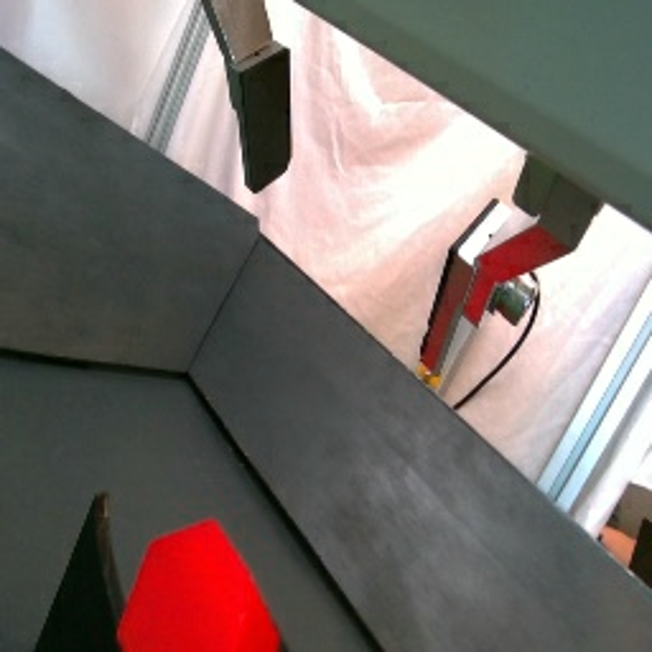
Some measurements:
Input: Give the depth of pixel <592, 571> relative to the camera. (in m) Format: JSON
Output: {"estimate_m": 0.360}
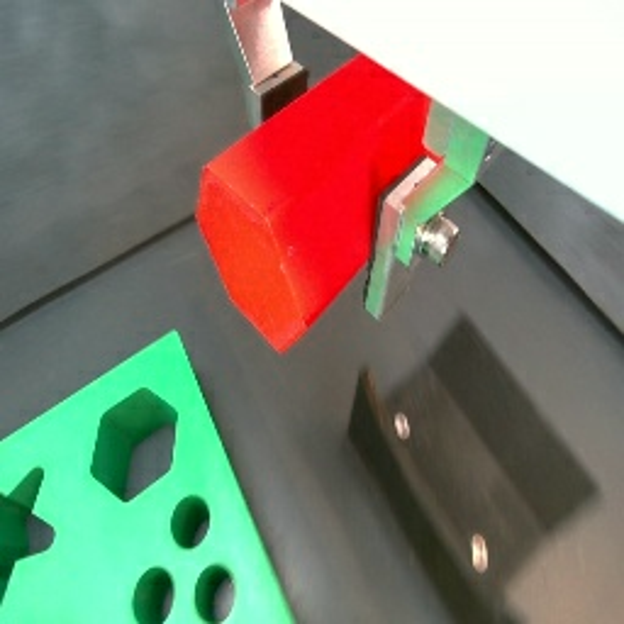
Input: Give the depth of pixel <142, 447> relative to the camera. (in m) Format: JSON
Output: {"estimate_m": 0.275}
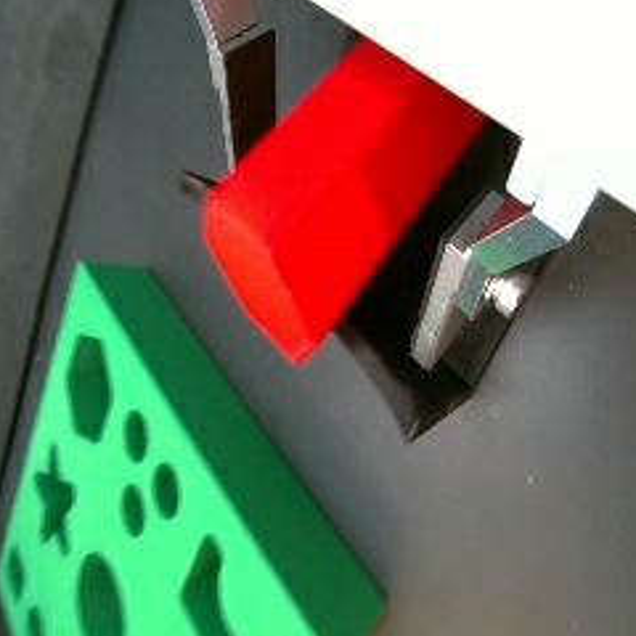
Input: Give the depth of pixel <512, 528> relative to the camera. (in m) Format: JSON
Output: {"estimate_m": 0.171}
